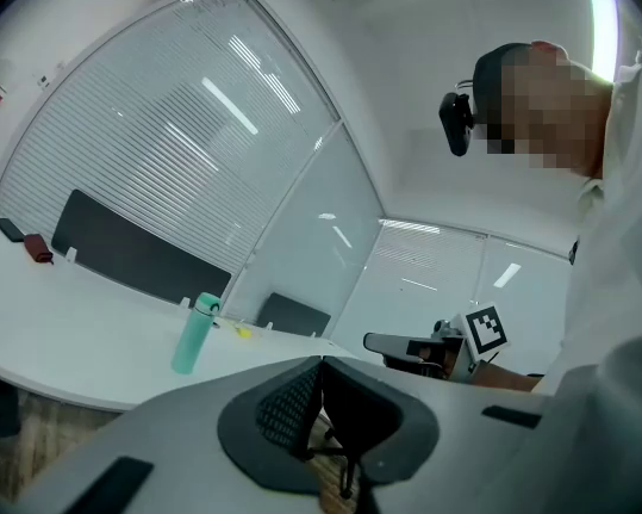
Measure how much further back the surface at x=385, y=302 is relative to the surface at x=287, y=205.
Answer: approx. 0.61 m
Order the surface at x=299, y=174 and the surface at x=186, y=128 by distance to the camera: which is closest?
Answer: the surface at x=186, y=128
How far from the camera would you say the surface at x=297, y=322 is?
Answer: approx. 1.35 m
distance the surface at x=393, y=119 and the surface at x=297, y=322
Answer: approx. 2.45 m
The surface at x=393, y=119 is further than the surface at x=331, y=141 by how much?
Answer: approx. 0.56 m
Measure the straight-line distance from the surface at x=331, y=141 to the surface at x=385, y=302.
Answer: approx. 1.51 m
